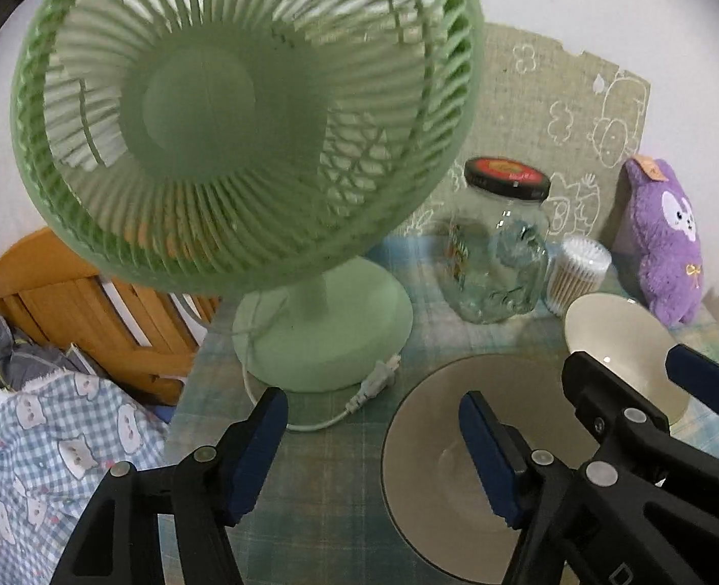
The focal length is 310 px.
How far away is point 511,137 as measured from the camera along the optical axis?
28.8 centimetres

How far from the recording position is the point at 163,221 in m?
0.095

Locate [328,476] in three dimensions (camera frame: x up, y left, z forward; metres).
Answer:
(-0.121, 0.022, 0.181)

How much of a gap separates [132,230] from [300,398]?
0.176m

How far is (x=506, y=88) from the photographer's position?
0.254 metres

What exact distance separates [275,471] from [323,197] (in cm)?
17.9

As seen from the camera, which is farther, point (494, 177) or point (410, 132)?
point (494, 177)

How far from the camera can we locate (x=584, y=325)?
19.2 cm

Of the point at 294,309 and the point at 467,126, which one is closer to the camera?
the point at 467,126

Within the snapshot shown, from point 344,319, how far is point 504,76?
0.301 meters

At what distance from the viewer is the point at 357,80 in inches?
3.11

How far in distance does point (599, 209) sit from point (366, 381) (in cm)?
38.5

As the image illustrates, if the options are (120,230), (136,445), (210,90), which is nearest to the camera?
(210,90)

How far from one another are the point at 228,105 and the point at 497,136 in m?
0.313

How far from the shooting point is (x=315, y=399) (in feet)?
0.747

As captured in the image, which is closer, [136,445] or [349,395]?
[349,395]

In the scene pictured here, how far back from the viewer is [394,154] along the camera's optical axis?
105mm

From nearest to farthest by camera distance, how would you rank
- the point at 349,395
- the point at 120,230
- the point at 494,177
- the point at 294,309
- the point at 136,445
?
the point at 120,230, the point at 494,177, the point at 349,395, the point at 294,309, the point at 136,445

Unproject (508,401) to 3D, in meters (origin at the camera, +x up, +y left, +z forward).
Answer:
(-0.062, -0.086, 0.158)

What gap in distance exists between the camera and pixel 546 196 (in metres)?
0.199

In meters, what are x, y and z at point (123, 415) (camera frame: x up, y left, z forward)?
(-0.228, 0.465, 0.444)

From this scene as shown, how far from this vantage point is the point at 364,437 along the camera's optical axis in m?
0.203

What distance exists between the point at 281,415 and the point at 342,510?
0.353 feet
